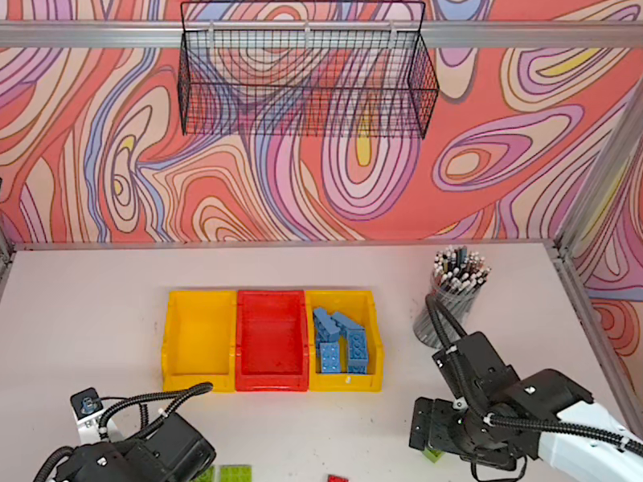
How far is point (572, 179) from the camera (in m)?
1.17
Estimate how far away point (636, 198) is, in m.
1.07
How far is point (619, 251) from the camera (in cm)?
111.9
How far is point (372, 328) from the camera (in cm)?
102.4
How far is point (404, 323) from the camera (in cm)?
111.7
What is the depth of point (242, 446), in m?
0.97
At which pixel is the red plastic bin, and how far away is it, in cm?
(272, 326), 112.1 cm
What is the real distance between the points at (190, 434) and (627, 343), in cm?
89.0
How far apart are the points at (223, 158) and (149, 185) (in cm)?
16.1
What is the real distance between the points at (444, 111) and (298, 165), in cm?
28.1
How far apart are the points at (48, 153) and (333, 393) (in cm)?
69.2
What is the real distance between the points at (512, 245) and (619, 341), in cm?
28.7
